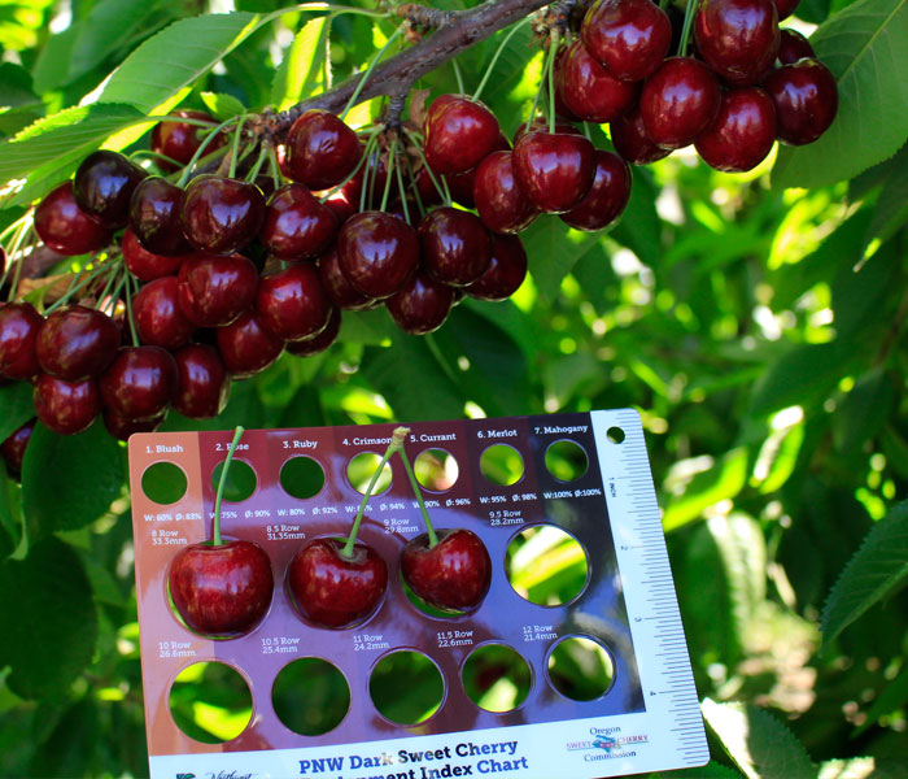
[request] How much is the width of the cherry at pixel (336, 582) in mm?
[reply] It measures about 32 mm.
[request] Length of the cherry stem at pixel (222, 487) in mm?
[reply] About 39 mm, I think.
[request] gripper aperture needed for the dark red cherry at pixel (679, 101) in mm?
[reply] Just about 25 mm.
